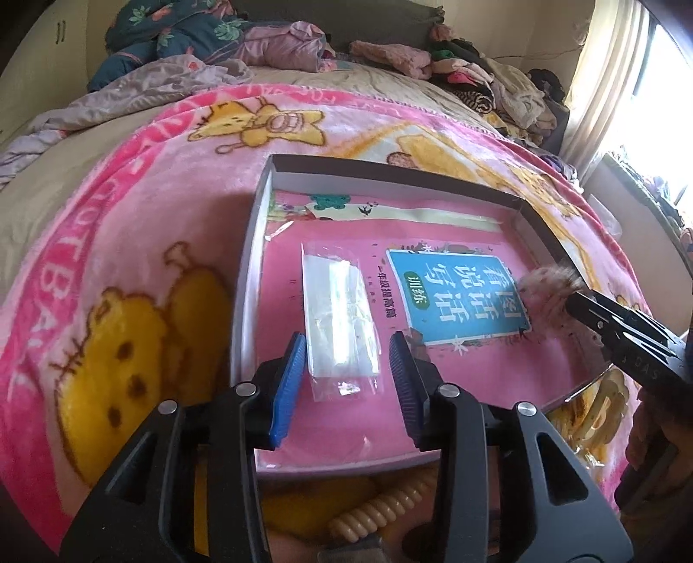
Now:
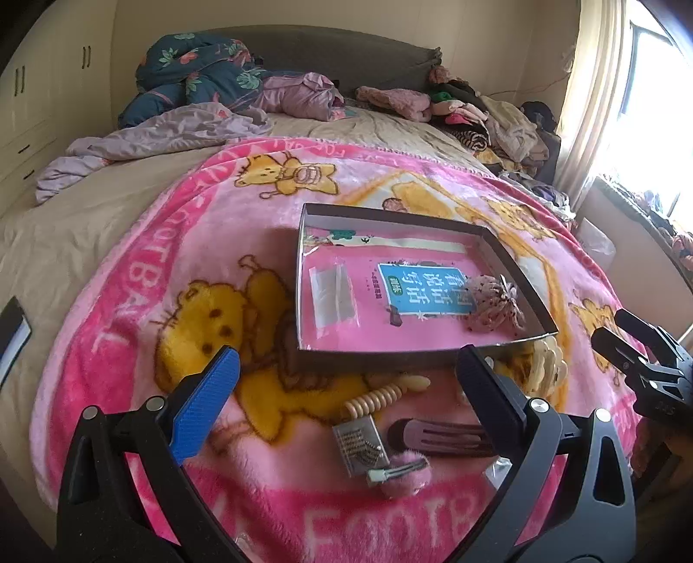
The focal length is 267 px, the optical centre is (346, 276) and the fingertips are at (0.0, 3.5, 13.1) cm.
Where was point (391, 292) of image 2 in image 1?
[411, 303]
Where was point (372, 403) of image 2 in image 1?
[380, 516]
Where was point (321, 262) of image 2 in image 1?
[294, 249]
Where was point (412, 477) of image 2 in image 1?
out of view
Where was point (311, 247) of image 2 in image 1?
[280, 223]
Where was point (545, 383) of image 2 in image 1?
[600, 435]
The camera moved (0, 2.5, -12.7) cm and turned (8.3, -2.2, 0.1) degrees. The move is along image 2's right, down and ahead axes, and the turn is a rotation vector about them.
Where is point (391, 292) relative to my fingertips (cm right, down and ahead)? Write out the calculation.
In image 1: (411, 303)
Lens distortion: small
With the camera's turn undone = (411, 303) rotated by (-8.3, 2.2, -0.1) degrees = (424, 343)
Shift in y = 343 − 292 = 51 px
Pixels from centre = 343 − 276 = 67 px
Depth = (focal length × move down − pixels from centre × move ahead) ÷ shift = (267 × 2.5 − 67 × (-12.7)) ÷ 51 = (667.5 − (-850.9)) ÷ 51 = 1518.4 ÷ 51 = 29.8 cm
Right of the camera = (x − centre x) × depth ÷ focal length = (391 − 346) × 29.8 ÷ 267 = 5.0 cm
Down from the camera = (y − centre y) × depth ÷ focal length = (292 − 276) × 29.8 ÷ 267 = 1.8 cm
Offset = (right, down, depth) − fingertips = (5.0, 1.8, 29.8) − (0.0, 3.5, 13.1) = (5.0, -1.7, 16.7) cm
If I closed now, would that point be between the fingertips? no
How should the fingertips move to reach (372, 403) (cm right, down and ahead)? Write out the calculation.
In image 1: (380, 516)
Lens distortion: too large to triangulate
Depth by eye ≈ 19.5 cm
Right of the camera ≈ 2.1 cm
Down from the camera ≈ 10.2 cm
Offset = (right, down, depth) − fingertips = (2.1, 10.2, 19.5) − (0.0, 3.5, 13.1) = (2.1, 6.7, 6.4) cm
If I closed now, would that point be between the fingertips? no
